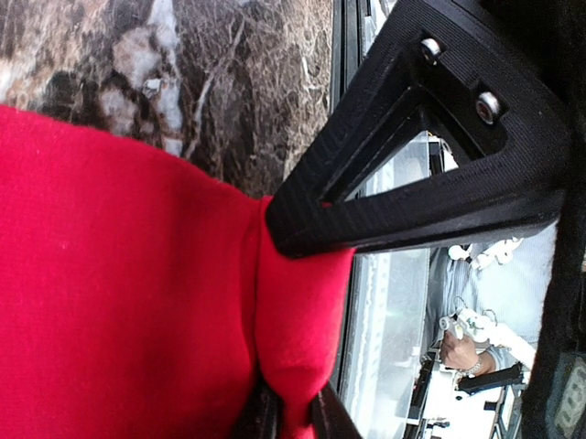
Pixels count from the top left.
In camera coordinates, the red fabric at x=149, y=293 has a depth of 0.056 metres.
In this image, the red fabric sits on the gripper's left.
